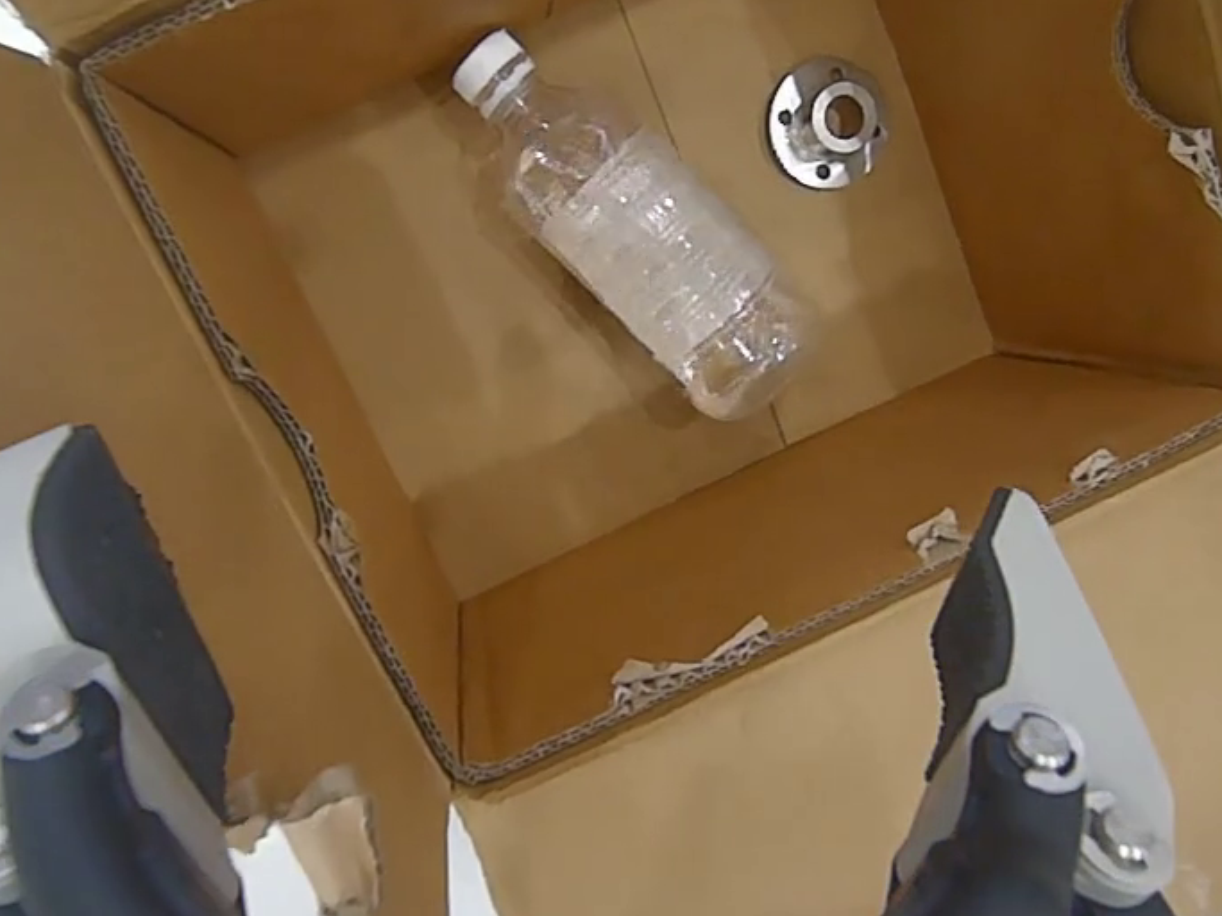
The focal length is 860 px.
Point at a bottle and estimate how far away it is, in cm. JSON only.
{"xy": [643, 226], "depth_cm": 34.9}
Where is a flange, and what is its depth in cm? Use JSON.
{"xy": [831, 126], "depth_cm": 38.3}
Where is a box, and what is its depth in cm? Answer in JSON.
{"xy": [1061, 95], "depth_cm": 30.0}
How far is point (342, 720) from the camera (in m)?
0.205
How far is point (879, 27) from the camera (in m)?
0.381
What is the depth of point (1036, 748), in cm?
8.5
